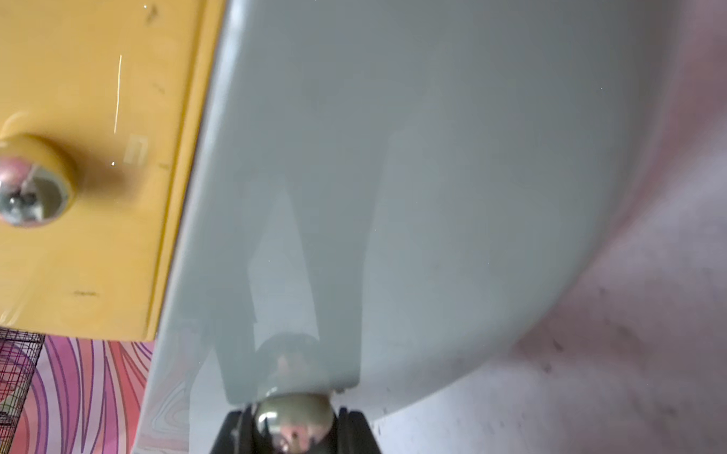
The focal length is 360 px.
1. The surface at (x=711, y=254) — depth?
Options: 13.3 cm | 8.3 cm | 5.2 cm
8.3 cm
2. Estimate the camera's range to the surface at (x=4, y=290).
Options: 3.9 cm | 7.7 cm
7.7 cm
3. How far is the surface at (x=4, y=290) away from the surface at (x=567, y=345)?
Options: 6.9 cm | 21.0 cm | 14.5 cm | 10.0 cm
14.5 cm
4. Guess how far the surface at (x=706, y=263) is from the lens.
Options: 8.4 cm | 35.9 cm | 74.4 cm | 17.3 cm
8.4 cm
